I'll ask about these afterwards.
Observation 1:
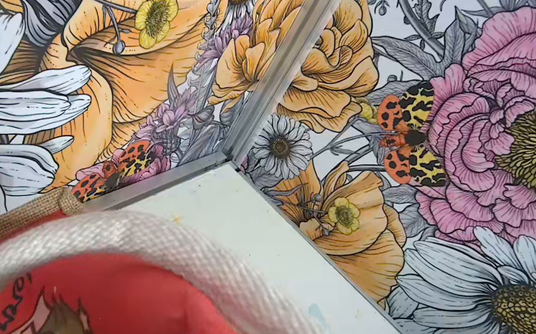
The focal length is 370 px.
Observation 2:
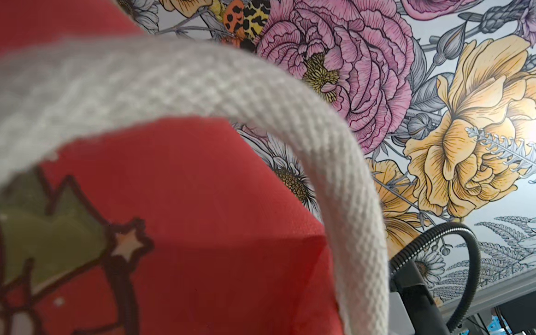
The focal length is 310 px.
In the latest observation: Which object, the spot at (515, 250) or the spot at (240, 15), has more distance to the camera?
The spot at (515, 250).
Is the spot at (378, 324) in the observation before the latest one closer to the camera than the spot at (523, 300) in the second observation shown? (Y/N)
Y.
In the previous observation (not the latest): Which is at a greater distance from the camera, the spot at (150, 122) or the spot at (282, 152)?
The spot at (282, 152).
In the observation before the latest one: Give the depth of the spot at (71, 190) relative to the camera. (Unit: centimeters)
About 44.5cm.
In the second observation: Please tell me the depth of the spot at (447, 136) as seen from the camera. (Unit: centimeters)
About 63.6cm.
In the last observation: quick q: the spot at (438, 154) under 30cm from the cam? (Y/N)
N.
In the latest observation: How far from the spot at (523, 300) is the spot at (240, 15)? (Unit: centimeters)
About 100.3cm.
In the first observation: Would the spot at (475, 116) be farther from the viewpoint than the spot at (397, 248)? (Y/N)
N.
